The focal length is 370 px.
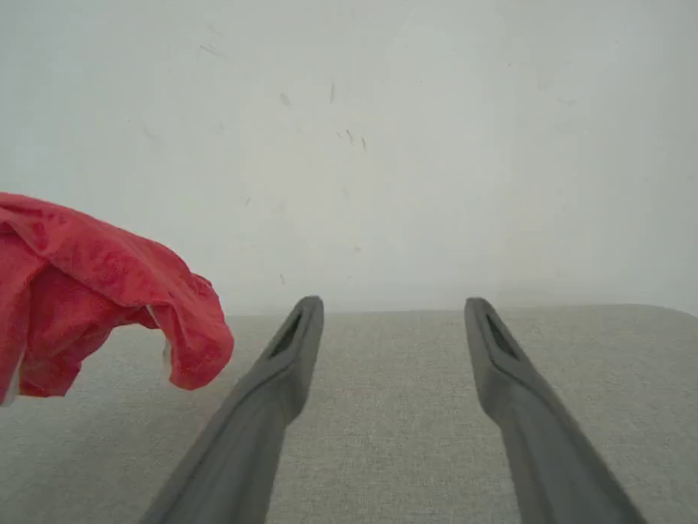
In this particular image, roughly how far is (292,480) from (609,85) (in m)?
0.542

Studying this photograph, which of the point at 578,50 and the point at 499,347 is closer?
the point at 499,347

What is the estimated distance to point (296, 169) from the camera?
21.24 inches

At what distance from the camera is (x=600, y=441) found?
24.0cm

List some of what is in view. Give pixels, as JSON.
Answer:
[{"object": "garment", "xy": [64, 291]}]

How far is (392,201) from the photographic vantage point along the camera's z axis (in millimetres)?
536

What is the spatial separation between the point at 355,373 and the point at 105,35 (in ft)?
1.750

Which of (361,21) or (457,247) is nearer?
(361,21)

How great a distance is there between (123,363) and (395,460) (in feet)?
0.986

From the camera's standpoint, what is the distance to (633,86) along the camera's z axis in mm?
422

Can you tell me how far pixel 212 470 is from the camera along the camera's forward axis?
0.218ft

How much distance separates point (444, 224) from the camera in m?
0.539

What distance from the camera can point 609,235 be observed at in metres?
0.506

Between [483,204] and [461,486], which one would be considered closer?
[461,486]

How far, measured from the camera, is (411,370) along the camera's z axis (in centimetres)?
33.4

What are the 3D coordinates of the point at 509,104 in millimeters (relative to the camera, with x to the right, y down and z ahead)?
(204, -202, 456)

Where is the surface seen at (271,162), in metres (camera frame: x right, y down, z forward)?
(-0.109, -0.139, 0.541)

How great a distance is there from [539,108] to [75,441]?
57.9cm
